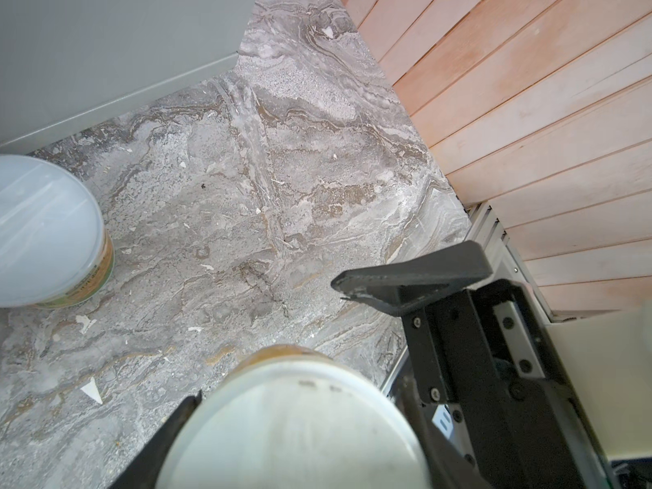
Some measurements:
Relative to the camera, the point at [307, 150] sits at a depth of 356 mm.
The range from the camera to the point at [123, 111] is 236 mm.
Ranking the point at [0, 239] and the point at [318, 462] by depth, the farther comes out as the point at [0, 239].
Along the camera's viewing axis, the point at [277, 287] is 294 mm out.
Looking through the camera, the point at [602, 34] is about 407 mm away.
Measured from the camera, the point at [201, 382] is 233 mm away.
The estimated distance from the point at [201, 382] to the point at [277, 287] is 111 mm.
